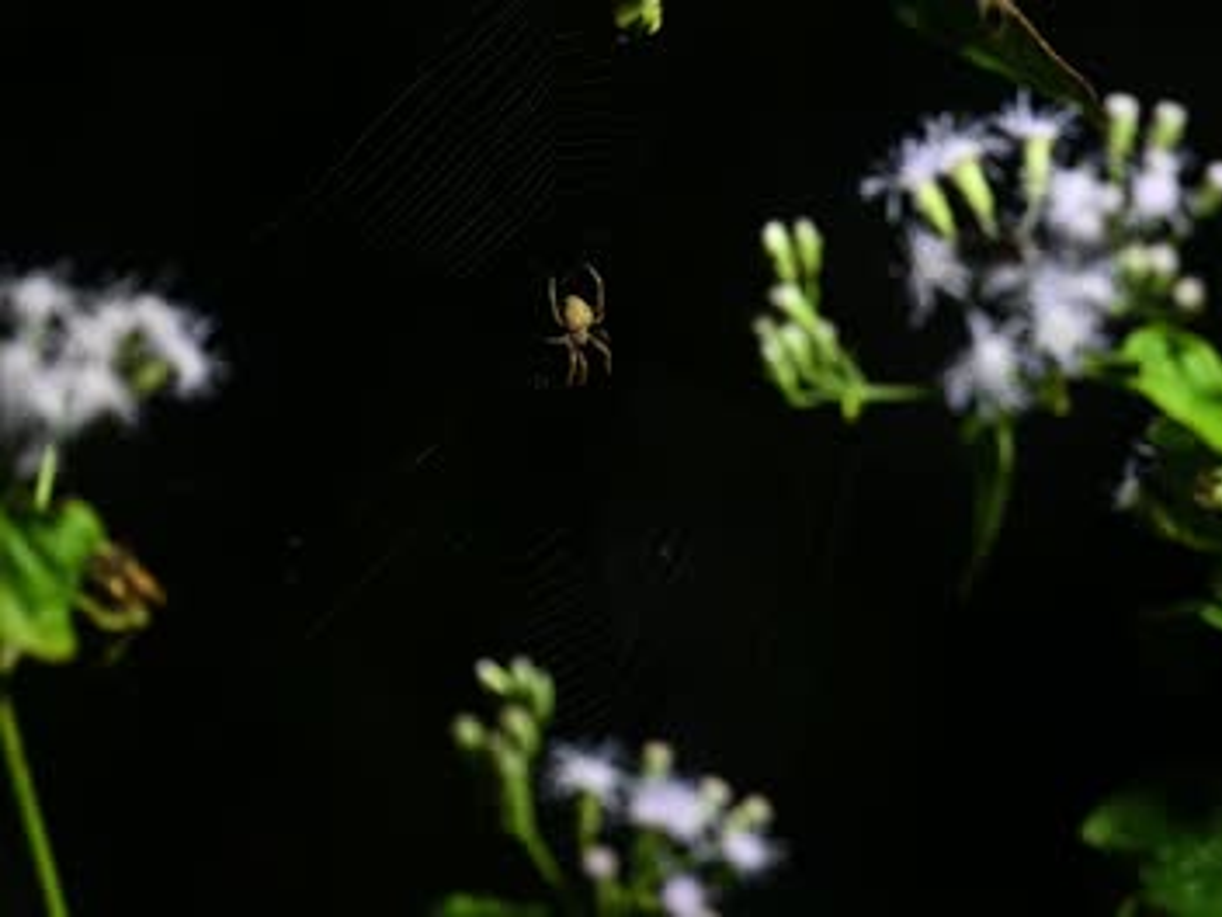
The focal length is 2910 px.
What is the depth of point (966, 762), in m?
0.561
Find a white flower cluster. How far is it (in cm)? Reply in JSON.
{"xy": [1046, 237], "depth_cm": 39.7}
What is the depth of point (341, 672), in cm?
55.7
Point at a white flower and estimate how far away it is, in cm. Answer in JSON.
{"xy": [928, 158], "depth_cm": 40.5}
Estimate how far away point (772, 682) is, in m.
0.581
